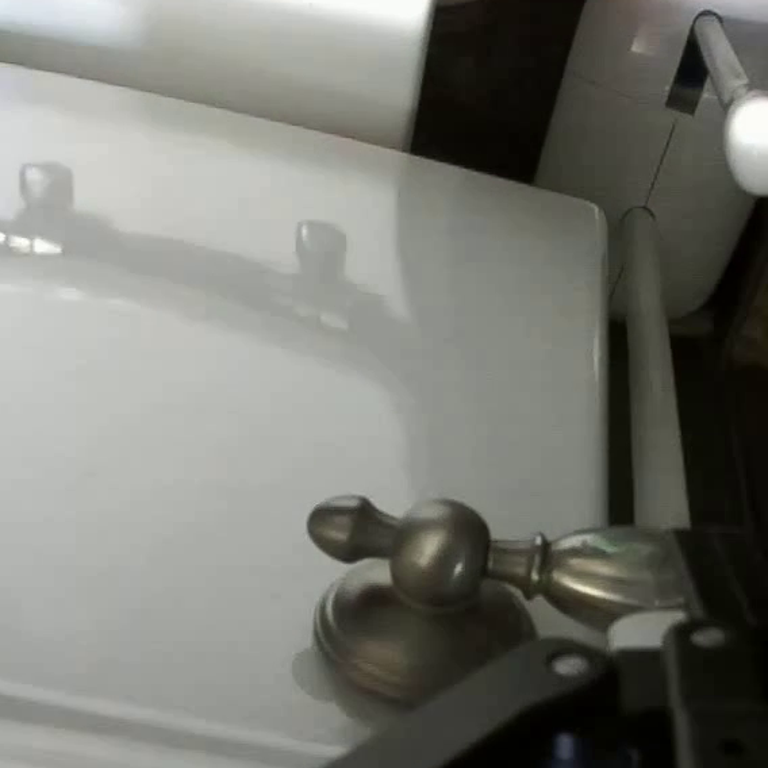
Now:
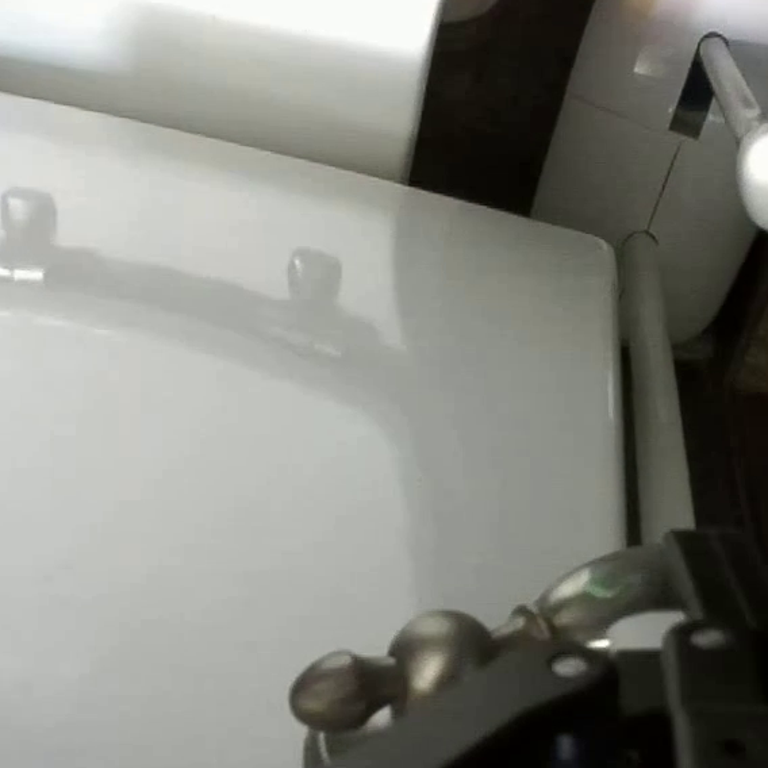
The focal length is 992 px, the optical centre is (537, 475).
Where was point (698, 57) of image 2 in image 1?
[693, 35]
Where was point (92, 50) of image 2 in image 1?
[108, 27]
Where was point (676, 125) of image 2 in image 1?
[672, 101]
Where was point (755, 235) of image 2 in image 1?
[751, 210]
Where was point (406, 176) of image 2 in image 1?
[408, 148]
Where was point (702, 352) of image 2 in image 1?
[701, 328]
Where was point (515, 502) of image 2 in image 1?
[505, 433]
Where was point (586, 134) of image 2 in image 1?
[585, 113]
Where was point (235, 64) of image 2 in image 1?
[244, 40]
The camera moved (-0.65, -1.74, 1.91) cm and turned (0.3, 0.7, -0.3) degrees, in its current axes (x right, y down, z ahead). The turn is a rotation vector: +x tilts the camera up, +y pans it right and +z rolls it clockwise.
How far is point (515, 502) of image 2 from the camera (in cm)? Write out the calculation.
In image 1: (505, 433)
Lens distortion: small
With the camera's turn undone = (505, 433) rotated by (-0.3, -0.7, 0.3) degrees = (493, 438)
Disparity in y = 438 - 502 = -64 px
Pixels from centre = 438 - 475 = -37 px
Depth = (focal length * move down - pixels from centre * move ahead) / disparity = (992 * (-1.74) - (-37) * 1.91) / (-64) = (-1726.08 - (-70.67)) / (-64) = -1655.41 / (-64) = 25.9 cm
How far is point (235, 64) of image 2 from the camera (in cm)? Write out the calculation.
In image 1: (244, 40)
Lens distortion: small
With the camera's turn undone = (244, 40) rotated by (-0.3, -0.7, 0.3) degrees = (234, 43)
Disparity in y = 43 - 64 = -21 px
Pixels from centre = 43 - 475 = -432 px
Depth = (focal length * move down - pixels from centre * move ahead) / disparity = (992 * (-1.74) - (-432) * 1.91) / (-21) = (-1726.08 - (-825.12)) / (-21) = -900.96 / (-21) = 42.9 cm
